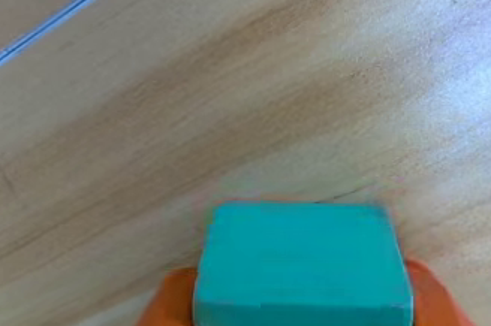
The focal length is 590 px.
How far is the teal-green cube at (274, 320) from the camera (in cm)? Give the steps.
Real span ≈ 4.0 cm
Edges: (195, 320), (412, 320)
Span in the image = 412 − 195 = 217 px
Depth = focal length × real span / span in the image = 590 × 4.0 / 217 = 10.9 cm
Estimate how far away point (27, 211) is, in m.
0.148
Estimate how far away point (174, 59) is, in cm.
12.6
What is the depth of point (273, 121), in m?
0.131
